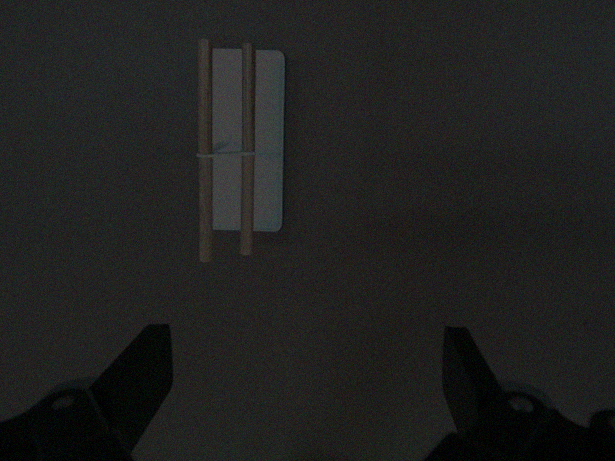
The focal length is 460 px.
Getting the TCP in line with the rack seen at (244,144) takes nine centimetres to the left and seven centimetres up.
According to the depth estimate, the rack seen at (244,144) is fifty-two centimetres from the camera.
